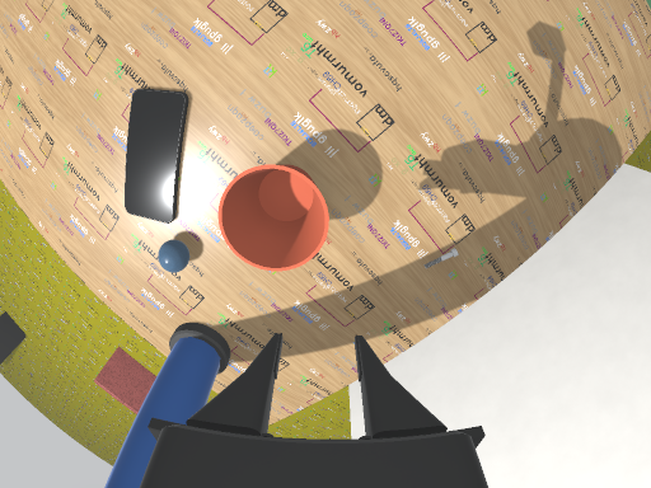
Estimate the distance between the camera and the ball seen at <173, 256>. (in centimeters) Use a full sentence. Answer: The ball seen at <173, 256> is at a depth of 30.5 centimetres.
What's the distance from my viewpoint to the cup seen at <274, 217> (centimeters)? Use a full sentence. Answer: The cup seen at <274, 217> has a depth from the camera of 31.8 centimetres.
Does the camera see the bolt seen at <443, 258> at a greater distance than the phone seen at <154, 153>? Answer: Yes
I'd like the distance from the camera to the surface at <524, 470>. (in centimeters) Use a full sentence. Answer: From where the picture was taken, the surface at <524, 470> is about 31.3 centimetres away.
